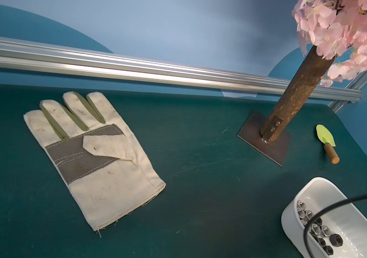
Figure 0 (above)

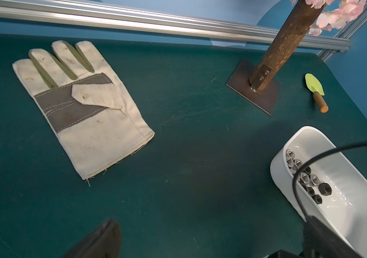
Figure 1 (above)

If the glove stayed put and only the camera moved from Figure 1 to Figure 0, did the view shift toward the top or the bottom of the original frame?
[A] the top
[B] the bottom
A
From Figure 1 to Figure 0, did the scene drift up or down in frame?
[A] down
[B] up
A
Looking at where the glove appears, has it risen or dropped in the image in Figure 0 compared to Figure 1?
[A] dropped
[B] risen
A
